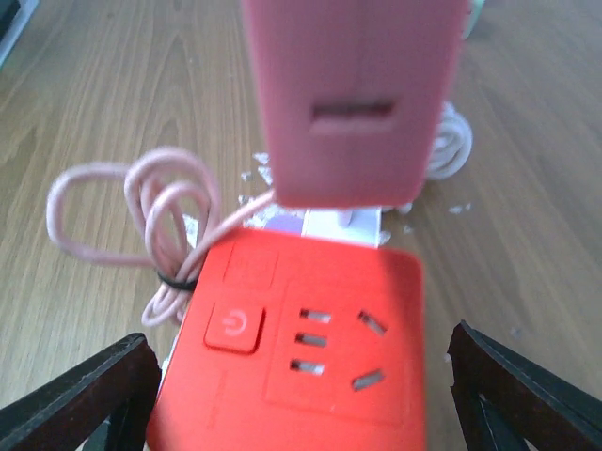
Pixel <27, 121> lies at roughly 25.5 centimetres from the camera.
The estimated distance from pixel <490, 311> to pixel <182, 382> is 17.6 centimetres.
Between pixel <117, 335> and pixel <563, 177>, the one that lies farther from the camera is pixel <563, 177>.
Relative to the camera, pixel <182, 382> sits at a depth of 8.1 centimetres.
